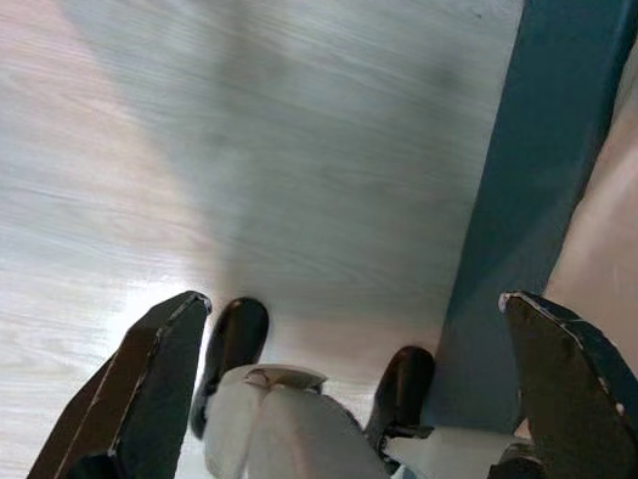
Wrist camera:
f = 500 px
Prompt: I'm wondering how far pixel x=84, y=79 is from pixel x=57, y=313. I need it in centimetres. No need to be exact. Digits only.
Response: 28

Prompt: Tell me the distance from the viewpoint to pixel x=84, y=79. I need it in centimetres. No need to be exact. Digits only.
Response: 59

Prompt: Please tell me the depth of pixel x=57, y=313 as seen from the camera. I need it in centimetres. No need to be exact. Digits only.
Response: 60

Prompt: Checking: how far is pixel x=219, y=147 from my camera right now, in centimetres? No need to be exact. Digits only.
Response: 62

Prompt: how far away is pixel x=156, y=23 from the camera in this shot
I need it in centimetres. No need to be exact. Digits only.
Response: 60

Prompt: Estimate how far from the lens pixel x=219, y=325 is. I need it in centimetres. No need to be exact. Digits only.
Response: 63

